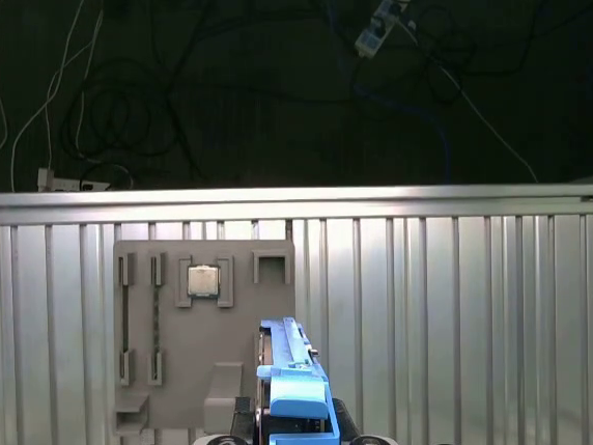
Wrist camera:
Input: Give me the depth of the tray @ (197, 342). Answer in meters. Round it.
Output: 0.47 m
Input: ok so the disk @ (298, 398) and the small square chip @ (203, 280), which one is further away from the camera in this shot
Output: the small square chip
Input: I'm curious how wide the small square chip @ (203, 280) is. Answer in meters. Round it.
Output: 0.03 m
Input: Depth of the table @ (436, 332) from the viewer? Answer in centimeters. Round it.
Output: 49 cm
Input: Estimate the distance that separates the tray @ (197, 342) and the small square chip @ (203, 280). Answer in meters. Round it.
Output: 0.07 m
